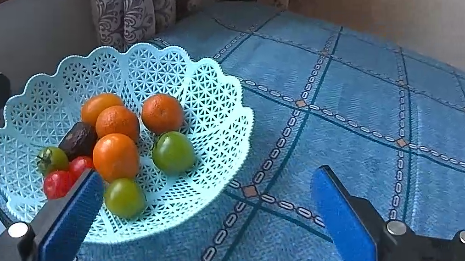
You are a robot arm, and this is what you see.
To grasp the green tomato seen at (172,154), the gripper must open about 33 millimeters.
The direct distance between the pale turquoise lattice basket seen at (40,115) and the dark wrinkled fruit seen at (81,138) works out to 61 millimeters.
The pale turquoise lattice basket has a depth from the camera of 240 millimeters.
